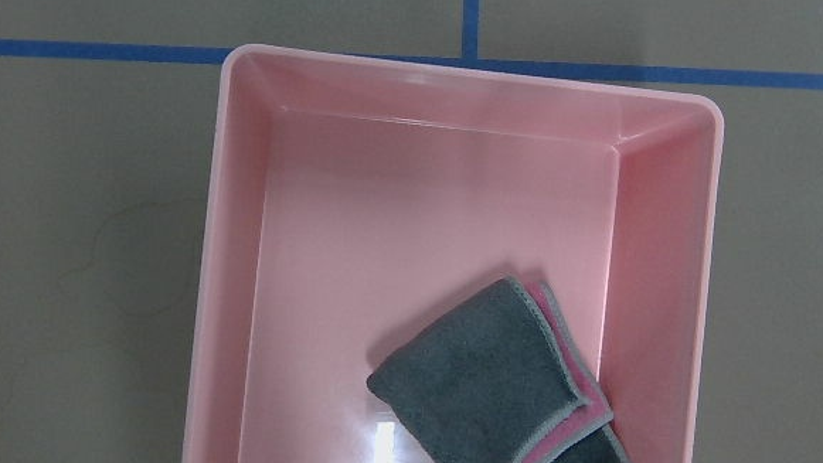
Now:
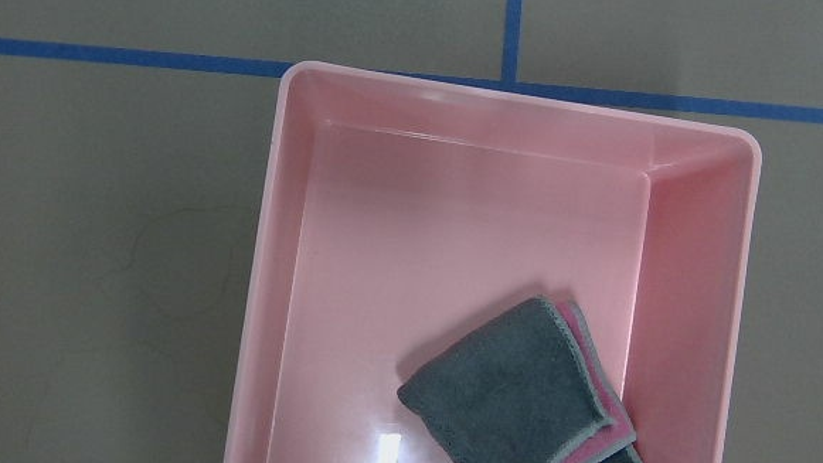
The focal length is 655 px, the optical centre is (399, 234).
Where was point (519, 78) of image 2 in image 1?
[480, 55]
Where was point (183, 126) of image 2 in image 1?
[137, 119]
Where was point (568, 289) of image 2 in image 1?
[539, 268]
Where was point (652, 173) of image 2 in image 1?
[620, 146]
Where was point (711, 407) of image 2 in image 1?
[683, 382]
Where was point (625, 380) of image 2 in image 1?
[601, 357]
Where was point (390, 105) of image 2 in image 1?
[343, 87]
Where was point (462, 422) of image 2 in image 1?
[433, 409]
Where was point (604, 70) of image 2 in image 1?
[567, 42]
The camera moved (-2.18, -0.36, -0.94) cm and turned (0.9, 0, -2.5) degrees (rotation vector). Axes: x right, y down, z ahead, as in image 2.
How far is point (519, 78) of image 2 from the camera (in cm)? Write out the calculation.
Match in image 1: (480, 55)
Lens distortion: small
Corrected for the turn = (480, 55) rotated by (-0.9, 0, 2.5) degrees = (487, 70)
Shift in x = 487 - 519 = -32 px
Pixels from centre = 487 - 399 = 88 px
Depth = (focal length * move right - pixels from centre * move ahead) / shift = (655 * (-2.18) - 88 * (-0.94)) / (-32) = (-1427.9 - (-82.72)) / (-32) = -1345.18 / (-32) = 42.0 cm
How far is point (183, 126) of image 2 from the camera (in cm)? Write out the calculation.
Match in image 1: (137, 119)
Lens distortion: small
Corrected for the turn = (137, 119) rotated by (-0.9, 0, 2.5) degrees = (143, 118)
Shift in x = 143 - 183 = -40 px
Pixels from centre = 143 - 399 = -256 px
Depth = (focal length * move right - pixels from centre * move ahead) / shift = (655 * (-2.18) - (-256) * (-0.94)) / (-40) = (-1427.9 - 240.64) / (-40) = -1668.54 / (-40) = 41.7 cm
